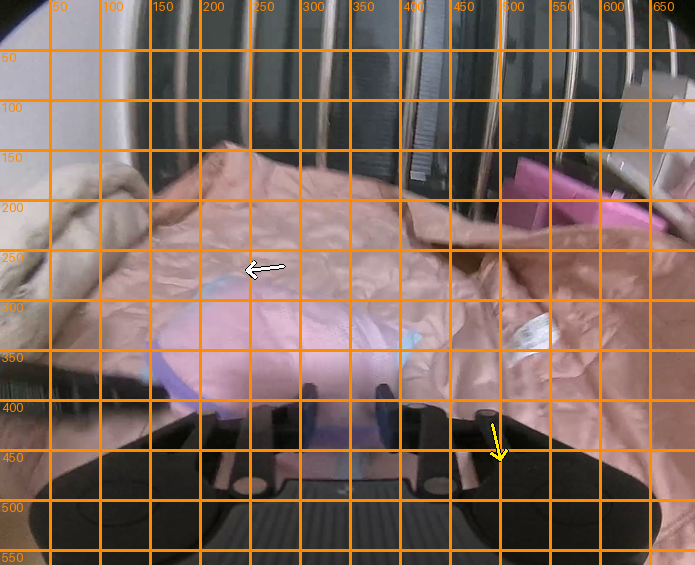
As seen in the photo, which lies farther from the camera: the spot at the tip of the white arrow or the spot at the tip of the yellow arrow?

the spot at the tip of the white arrow

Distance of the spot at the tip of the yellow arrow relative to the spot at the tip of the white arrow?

11.3 inches

